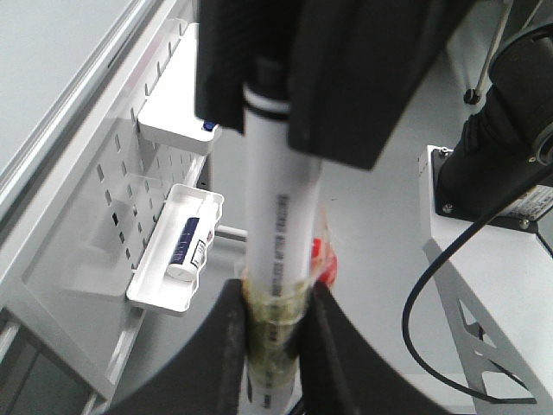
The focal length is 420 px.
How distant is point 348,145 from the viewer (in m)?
0.065

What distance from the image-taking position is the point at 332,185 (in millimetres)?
1491

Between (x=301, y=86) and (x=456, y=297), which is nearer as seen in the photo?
(x=301, y=86)

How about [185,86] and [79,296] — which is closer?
[79,296]

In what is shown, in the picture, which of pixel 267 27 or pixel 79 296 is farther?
pixel 79 296

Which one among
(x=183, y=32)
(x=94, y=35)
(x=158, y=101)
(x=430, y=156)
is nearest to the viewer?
(x=94, y=35)

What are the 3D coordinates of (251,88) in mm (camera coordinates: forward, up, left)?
(67, 16, 4)

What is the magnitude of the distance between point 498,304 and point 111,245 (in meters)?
0.402

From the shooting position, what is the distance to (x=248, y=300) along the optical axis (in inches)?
3.86

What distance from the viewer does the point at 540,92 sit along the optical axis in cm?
31.0

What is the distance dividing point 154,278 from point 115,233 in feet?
0.463

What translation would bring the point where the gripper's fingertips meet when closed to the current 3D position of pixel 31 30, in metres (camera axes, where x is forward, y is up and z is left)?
(0.140, 0.128, 0.146)

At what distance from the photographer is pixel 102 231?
1.458ft

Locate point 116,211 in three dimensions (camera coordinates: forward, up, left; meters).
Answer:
(0.473, -0.023, 0.178)

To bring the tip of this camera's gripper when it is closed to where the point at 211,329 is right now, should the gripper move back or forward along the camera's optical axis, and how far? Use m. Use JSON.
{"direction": "back", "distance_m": 0.030}

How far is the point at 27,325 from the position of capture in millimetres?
319

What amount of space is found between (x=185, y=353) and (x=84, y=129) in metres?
0.320

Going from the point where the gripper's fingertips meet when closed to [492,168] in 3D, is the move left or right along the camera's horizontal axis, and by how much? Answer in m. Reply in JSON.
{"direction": "right", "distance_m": 0.181}

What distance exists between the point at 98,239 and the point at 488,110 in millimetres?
385

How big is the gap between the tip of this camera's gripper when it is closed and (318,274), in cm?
1.5

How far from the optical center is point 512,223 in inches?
16.04

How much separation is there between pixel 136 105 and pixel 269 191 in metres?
0.428

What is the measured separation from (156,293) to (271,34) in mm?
577

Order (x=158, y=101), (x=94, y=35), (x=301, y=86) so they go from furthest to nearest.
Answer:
(x=158, y=101)
(x=94, y=35)
(x=301, y=86)

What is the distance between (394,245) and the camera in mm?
1373

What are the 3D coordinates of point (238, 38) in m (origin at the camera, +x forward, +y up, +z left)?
(0.065, 0.023, 0.006)

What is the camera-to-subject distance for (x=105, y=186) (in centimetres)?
42.6
